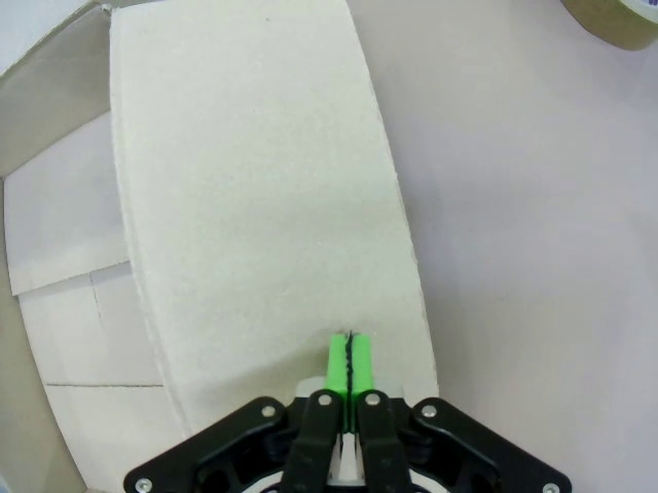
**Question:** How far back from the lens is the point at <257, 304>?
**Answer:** 0.137 m

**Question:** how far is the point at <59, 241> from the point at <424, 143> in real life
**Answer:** 0.297 m

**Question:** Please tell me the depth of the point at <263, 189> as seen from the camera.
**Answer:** 0.136 m

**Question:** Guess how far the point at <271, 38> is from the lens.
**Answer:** 0.135 m

